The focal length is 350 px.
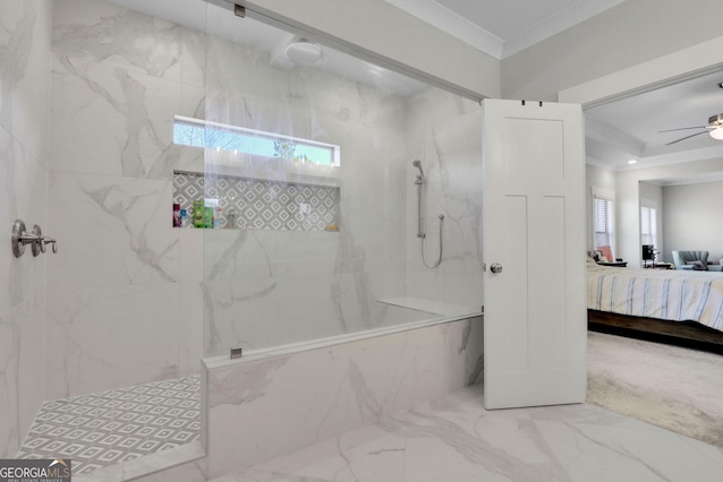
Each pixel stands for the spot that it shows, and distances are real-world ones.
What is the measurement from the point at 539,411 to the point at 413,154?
77.4 inches

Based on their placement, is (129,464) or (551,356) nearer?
(129,464)

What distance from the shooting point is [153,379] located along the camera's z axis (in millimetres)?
2520

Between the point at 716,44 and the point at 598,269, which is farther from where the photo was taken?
the point at 598,269

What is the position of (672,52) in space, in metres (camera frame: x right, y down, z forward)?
(1.77, -1.08, 2.01)

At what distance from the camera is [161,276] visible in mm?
2566

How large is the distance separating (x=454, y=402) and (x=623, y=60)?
2.42 metres

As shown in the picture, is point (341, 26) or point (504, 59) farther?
point (504, 59)

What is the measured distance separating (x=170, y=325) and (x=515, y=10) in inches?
129

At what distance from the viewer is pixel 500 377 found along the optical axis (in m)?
2.25

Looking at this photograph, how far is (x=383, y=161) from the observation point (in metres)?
2.57

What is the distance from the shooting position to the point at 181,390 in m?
2.39

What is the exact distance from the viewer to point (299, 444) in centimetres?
178

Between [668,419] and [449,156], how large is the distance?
2236 mm

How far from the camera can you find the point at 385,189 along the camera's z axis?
2.57m

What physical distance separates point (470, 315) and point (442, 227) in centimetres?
73

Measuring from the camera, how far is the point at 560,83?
2.50m

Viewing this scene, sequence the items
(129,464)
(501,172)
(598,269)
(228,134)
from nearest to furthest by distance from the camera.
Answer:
(129,464)
(228,134)
(501,172)
(598,269)

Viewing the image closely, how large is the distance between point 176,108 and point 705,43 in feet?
10.9

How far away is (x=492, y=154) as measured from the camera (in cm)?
226

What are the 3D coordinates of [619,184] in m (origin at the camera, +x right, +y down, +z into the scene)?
(5.41, -1.18, 7.41)

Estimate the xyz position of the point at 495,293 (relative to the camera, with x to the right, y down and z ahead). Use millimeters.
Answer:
(860, 337, 2258)

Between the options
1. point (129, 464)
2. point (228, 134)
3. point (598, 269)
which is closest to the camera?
point (129, 464)
